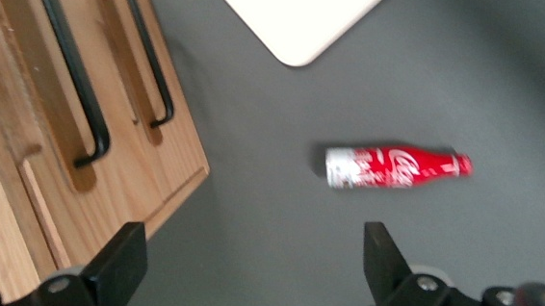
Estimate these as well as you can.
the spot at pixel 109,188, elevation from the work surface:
0.238 metres
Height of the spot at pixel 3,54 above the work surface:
0.297 metres
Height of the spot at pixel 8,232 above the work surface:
0.330 metres
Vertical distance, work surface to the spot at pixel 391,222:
0.000 metres
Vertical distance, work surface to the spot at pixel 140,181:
0.186 metres
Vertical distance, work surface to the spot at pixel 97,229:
0.269 metres
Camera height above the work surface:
0.529 metres
